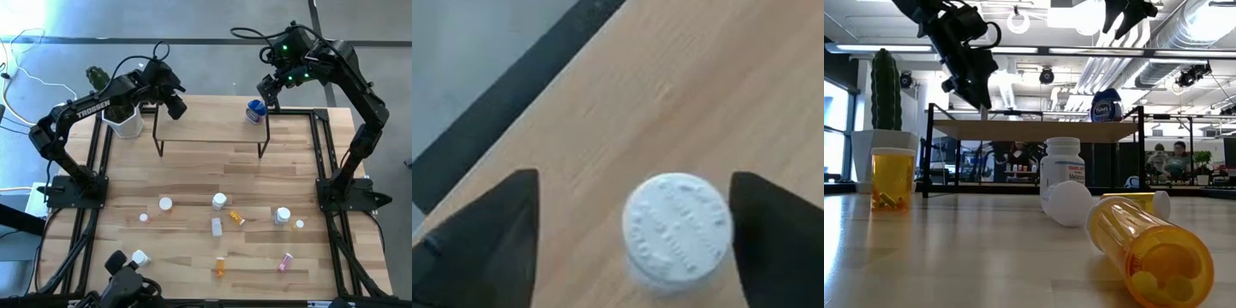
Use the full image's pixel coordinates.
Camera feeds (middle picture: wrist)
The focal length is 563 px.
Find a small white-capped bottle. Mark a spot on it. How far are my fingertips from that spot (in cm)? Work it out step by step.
Where the fingertips would meet: at (645, 199), depth: about 11.0 cm
Small white-capped bottle: at (675, 229), depth: about 9.0 cm
Ahead = object depth - fingertip depth = 9.0 - 11.0 = -2.0 cm
Right of the fingertips: about 0.3 cm
Down from the fingertips: about 0.1 cm
Distance = sqrt(ahead^2 + right^2 + down^2) = sqrt((-2.0)^2 + 0.3^2 + 0.1^2) = 2.0 cm
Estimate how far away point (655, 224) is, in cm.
9.0
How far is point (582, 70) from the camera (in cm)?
17.9
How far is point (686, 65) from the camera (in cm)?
17.6
